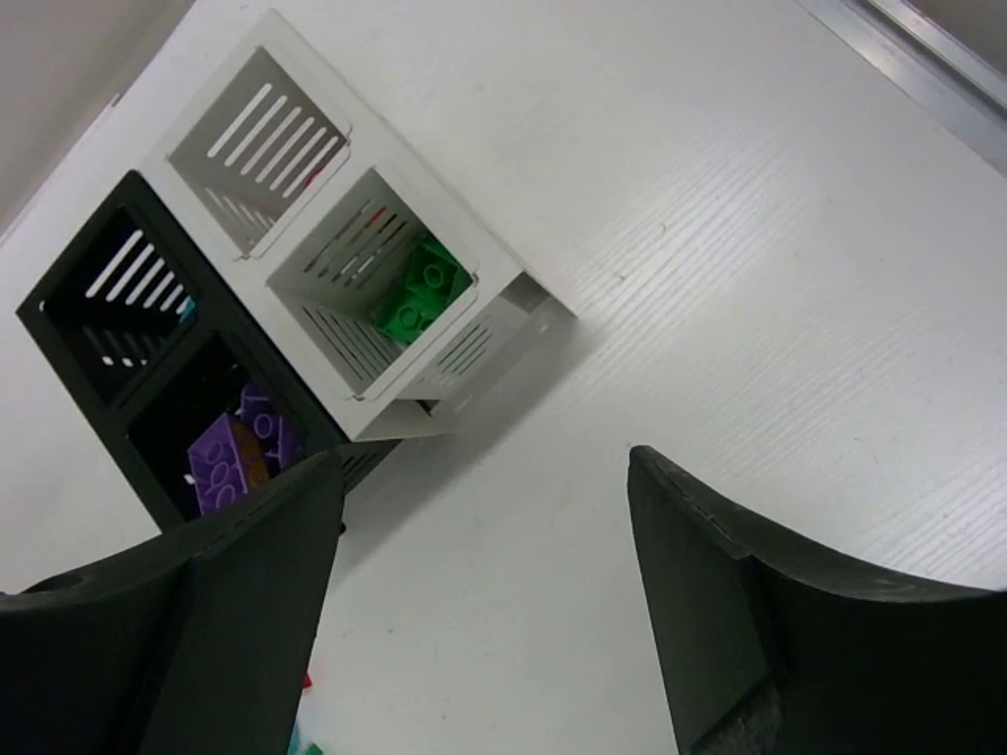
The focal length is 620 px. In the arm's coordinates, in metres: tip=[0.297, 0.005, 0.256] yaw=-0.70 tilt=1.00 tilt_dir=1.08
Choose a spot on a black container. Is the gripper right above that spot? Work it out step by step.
Black container: pixel (95, 315)
Going straight down, the gripper lands at: (621, 449)
Offset right in the picture ≈ -0.281 m
Offset up in the picture ≈ 0.080 m
Picture right, in the arm's axes = (cos(yaw), sin(yaw)) = (cos(-0.70), sin(-0.70)) = (0.765, -0.644)
Picture up, in the arm's axes = (-sin(yaw), cos(yaw)) = (0.644, 0.765)
Move = offset right · picture right + offset up · picture up = -0.281 · (0.765, -0.644) + 0.080 · (0.644, 0.765) = (-0.163, 0.242) m
Goal = tip + move = (0.297, 0.005) + (-0.163, 0.242) = (0.134, 0.247) m
Length of the move = √((-0.163)² + 0.242²) = 0.292 m
Lined up (within 0.02 m)? 0.292 ≥ 0.02, so no
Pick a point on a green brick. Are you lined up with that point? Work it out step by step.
Green brick: pixel (422, 291)
Going straight down, the gripper lands at: (621, 449)
Offset right in the picture ≈ -0.106 m
Offset up in the picture ≈ 0.094 m
Picture right, in the arm's axes = (cos(yaw), sin(yaw)) = (cos(-0.70), sin(-0.70)) = (0.765, -0.644)
Picture up, in the arm's axes = (-sin(yaw), cos(yaw)) = (0.644, 0.765)
Move = offset right · picture right + offset up · picture up = -0.106 · (0.765, -0.644) + 0.094 · (0.644, 0.765) = (-0.021, 0.140) m
Goal = tip + move = (0.297, 0.005) + (-0.021, 0.140) = (0.276, 0.145) m
Length of the move = √((-0.021)² + 0.140²) = 0.142 m
Lined up (within 0.02 m)? 0.142 ≥ 0.02, so no
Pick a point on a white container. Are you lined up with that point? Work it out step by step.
White container: pixel (488, 260)
Going straight down, the gripper lands at: (621, 449)
Offset right in the picture ≈ -0.034 m
Offset up in the picture ≈ 0.081 m
Picture right, in the arm's axes = (cos(yaw), sin(yaw)) = (cos(-0.70), sin(-0.70)) = (0.765, -0.644)
Picture up, in the arm's axes = (-sin(yaw), cos(yaw)) = (0.644, 0.765)
Move = offset right · picture right + offset up · picture up = -0.034 · (0.765, -0.644) + 0.081 · (0.644, 0.765) = (0.026, 0.084) m
Goal = tip + move = (0.297, 0.005) + (0.026, 0.084) = (0.323, 0.089) m
Length of the move = √(0.026² + 0.084²) = 0.088 m
Lined up (within 0.02 m)? 0.088 ≥ 0.02, so no
